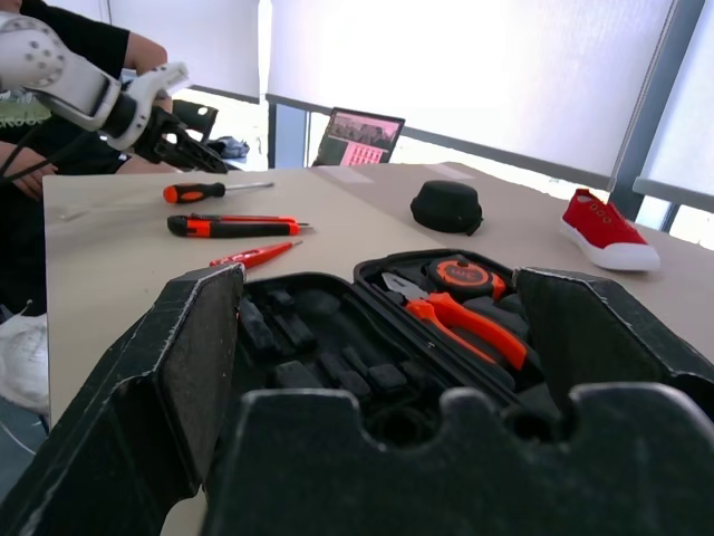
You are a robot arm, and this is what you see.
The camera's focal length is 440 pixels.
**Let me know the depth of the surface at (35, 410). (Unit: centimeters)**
73.2

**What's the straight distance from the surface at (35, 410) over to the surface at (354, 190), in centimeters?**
65.3

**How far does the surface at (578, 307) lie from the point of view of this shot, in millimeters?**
77

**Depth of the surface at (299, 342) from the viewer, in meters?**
0.282

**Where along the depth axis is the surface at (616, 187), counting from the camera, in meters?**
0.864

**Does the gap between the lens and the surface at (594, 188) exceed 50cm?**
Yes.

